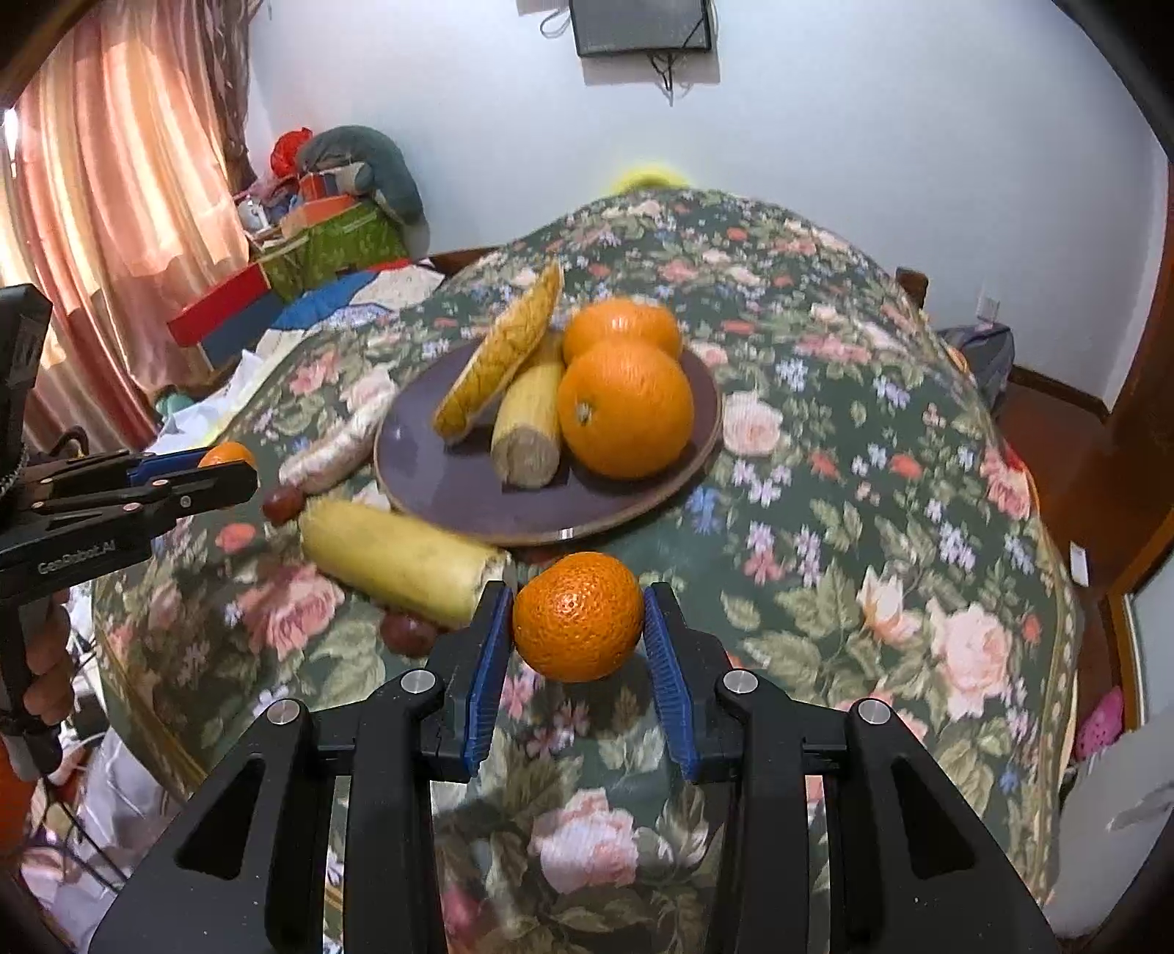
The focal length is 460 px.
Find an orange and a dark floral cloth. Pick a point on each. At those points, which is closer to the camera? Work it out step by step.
Orange: pixel (580, 614), depth ~ 10.4 cm
Dark floral cloth: pixel (862, 541), depth ~ 18.0 cm
Comparison: 10.4 < 18.0
Answer: orange
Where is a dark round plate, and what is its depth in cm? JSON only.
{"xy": [450, 488], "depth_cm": 22.8}
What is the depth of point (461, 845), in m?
0.11
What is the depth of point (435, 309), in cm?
42.4
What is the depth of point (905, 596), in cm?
16.3
